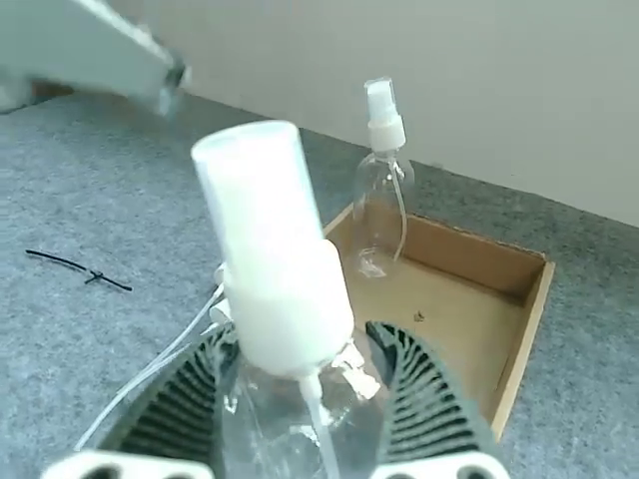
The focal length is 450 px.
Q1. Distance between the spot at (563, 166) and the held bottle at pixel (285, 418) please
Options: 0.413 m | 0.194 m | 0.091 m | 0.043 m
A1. 0.413 m

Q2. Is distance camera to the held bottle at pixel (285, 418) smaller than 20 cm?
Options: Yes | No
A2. Yes

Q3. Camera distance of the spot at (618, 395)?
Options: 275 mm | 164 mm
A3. 275 mm

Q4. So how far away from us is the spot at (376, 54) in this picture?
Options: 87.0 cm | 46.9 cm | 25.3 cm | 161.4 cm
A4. 46.9 cm

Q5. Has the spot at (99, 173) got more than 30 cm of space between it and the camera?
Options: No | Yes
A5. Yes

